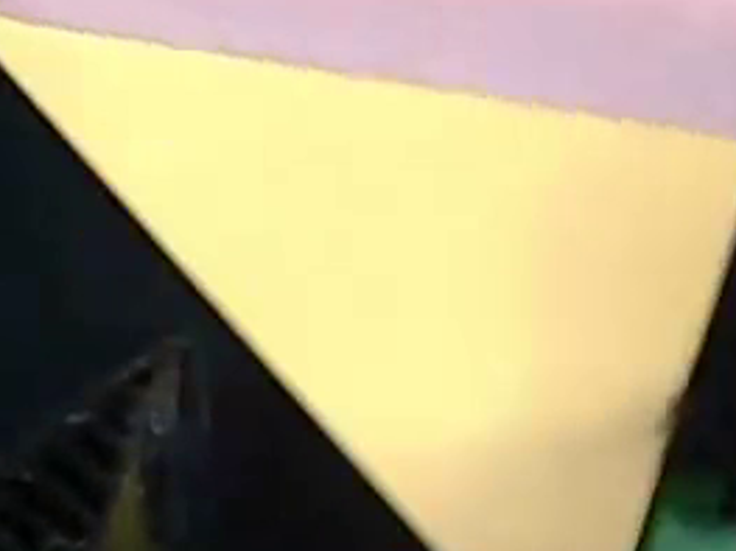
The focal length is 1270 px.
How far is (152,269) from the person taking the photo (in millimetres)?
138

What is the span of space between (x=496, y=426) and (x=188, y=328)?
36mm

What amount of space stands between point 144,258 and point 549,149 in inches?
1.78

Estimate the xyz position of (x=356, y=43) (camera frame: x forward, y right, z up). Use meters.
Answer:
(0.122, -0.001, 0.022)

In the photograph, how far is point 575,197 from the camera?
131 mm

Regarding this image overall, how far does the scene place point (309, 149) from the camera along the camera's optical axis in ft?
0.422

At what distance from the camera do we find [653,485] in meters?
0.147

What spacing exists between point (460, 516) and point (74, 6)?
7.3cm

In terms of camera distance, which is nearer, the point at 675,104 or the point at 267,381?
the point at 675,104

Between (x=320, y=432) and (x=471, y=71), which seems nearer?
(x=471, y=71)

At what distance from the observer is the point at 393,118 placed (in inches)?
4.98

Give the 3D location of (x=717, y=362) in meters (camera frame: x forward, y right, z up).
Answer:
(0.140, 0.037, -0.009)

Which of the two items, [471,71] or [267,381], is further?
[267,381]

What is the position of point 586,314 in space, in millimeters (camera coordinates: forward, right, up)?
(138, 23, -4)

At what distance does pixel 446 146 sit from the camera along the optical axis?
12.8cm

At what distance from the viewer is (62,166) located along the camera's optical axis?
13.3cm

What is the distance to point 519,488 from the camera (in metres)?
0.149

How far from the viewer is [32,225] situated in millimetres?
136
